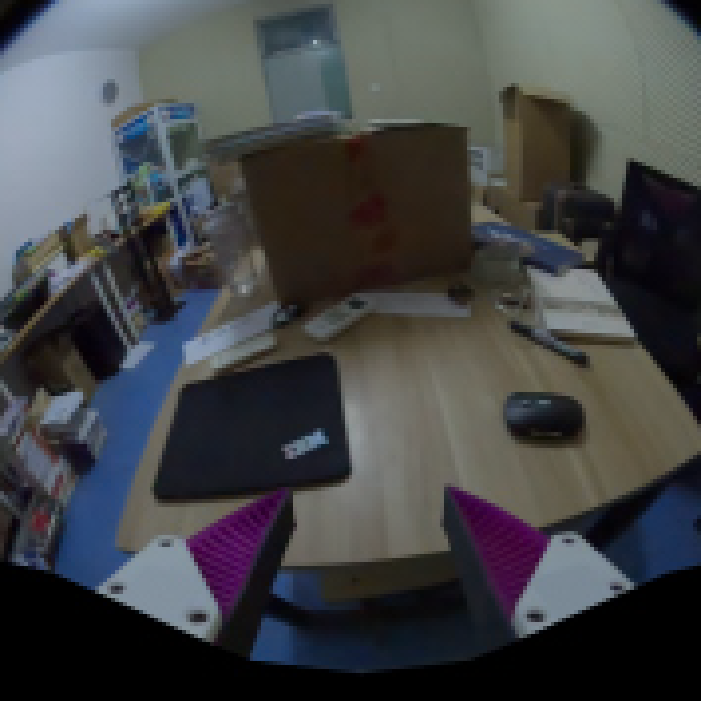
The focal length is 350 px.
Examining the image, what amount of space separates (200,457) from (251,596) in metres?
0.359

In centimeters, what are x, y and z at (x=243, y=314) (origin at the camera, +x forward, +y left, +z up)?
(69.2, 22.1, 7.5)

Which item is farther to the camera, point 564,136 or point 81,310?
point 81,310

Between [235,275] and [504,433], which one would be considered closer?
[504,433]

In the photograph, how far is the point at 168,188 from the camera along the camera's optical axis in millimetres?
2798

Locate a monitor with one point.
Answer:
(667, 251)

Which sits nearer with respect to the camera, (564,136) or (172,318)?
(564,136)

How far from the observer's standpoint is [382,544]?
28.6 cm

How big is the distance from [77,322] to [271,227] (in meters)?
2.004

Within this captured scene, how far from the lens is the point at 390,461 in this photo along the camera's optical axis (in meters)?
0.362

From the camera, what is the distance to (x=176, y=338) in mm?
2204

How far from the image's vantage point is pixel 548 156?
5.359 ft

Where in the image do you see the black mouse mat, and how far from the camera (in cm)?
[255, 425], 43.1 cm

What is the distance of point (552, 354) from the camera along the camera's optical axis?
447 mm

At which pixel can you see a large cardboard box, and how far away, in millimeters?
[358, 203], 571 millimeters

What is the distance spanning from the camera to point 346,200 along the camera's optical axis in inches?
22.22

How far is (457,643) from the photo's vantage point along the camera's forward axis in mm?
632

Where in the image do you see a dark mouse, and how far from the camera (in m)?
(544, 417), 0.333 m

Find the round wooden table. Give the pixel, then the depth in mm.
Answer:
(413, 413), 411 mm

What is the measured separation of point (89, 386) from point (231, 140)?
2.109m

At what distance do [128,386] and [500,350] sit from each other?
214.3 cm

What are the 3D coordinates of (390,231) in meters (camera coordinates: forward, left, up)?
(0.611, -0.072, 0.219)
